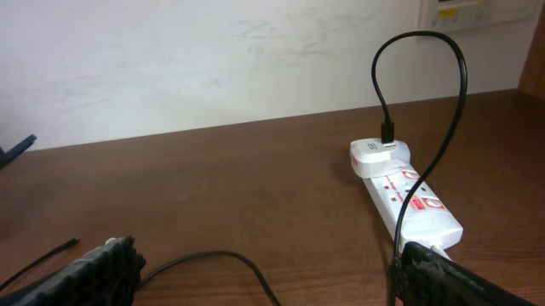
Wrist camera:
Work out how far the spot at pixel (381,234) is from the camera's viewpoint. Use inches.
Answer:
about 12.1in
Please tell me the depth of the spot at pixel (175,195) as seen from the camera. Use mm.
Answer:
about 420mm
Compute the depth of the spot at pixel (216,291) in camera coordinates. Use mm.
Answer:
about 271mm
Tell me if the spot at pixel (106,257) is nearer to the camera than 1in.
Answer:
no
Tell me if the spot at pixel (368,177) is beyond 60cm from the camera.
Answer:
no
